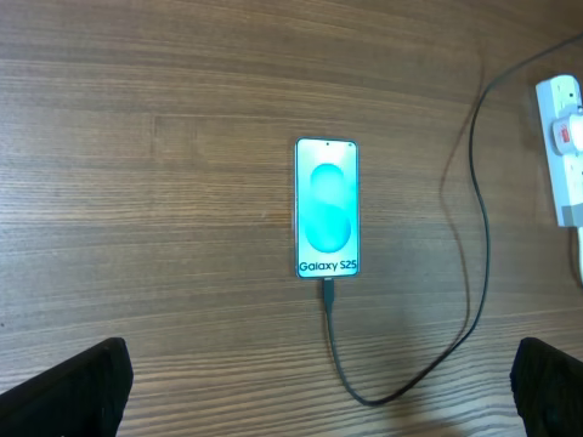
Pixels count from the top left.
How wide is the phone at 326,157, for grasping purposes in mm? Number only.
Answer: 70
